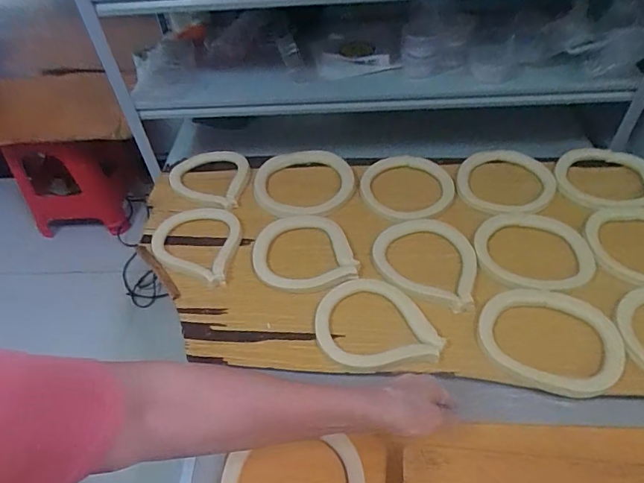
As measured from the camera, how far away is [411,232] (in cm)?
75.5

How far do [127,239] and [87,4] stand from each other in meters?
1.09

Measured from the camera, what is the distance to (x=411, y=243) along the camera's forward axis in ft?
2.43

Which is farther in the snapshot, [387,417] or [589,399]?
[589,399]

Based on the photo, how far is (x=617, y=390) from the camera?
560mm

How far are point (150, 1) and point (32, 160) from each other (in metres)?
1.24

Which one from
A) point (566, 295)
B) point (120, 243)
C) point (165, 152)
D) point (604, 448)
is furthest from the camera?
point (120, 243)

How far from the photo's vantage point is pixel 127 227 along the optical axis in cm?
220.9

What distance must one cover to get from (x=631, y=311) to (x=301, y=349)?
0.46 metres

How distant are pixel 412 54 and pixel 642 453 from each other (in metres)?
1.26

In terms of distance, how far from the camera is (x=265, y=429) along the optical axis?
39.4 cm

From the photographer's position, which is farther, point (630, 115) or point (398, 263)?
point (630, 115)

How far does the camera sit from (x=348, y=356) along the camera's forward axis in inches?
23.98

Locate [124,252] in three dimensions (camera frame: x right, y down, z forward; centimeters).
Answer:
(-90.6, 5.0, 211.2)

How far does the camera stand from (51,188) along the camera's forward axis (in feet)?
7.27

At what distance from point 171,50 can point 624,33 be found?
1.45 metres

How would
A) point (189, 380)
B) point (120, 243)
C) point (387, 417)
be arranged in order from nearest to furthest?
point (189, 380)
point (387, 417)
point (120, 243)

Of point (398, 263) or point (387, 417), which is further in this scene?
point (398, 263)

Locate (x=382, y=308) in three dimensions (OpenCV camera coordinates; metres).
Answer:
(0.086, 0.097, 0.657)

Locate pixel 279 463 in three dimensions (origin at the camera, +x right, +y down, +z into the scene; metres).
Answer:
(-0.049, 0.251, 0.520)

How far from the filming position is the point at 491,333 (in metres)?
0.63

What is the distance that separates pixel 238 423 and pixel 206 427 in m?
0.03

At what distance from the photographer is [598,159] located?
34.45 inches
